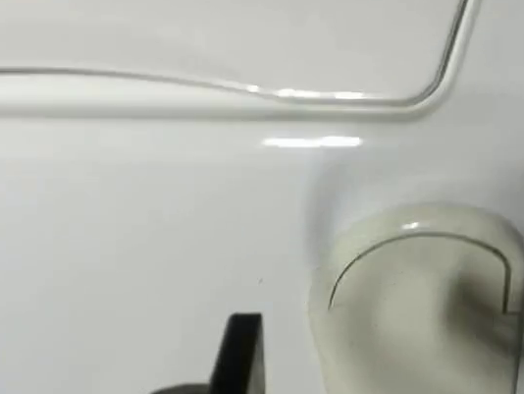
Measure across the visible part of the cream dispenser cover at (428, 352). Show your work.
Actual size ≈ 13.1 cm
Edge pixels: (314, 343), (518, 360)
Size in the image = √((518 − 314)² + (360 − 343)²) = 205 px
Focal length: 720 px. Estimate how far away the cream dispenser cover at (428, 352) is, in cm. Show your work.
Distance = focal length × actual size ÷ size in the image = 720 × 13.1 ÷ 205 = 46.0 cm
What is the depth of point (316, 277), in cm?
45.7
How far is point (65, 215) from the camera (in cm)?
47.3
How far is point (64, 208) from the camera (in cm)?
47.1
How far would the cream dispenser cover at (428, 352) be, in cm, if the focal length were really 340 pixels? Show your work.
Distance = focal length × actual size ÷ size in the image = 340 × 13.1 ÷ 205 = 21.7 cm
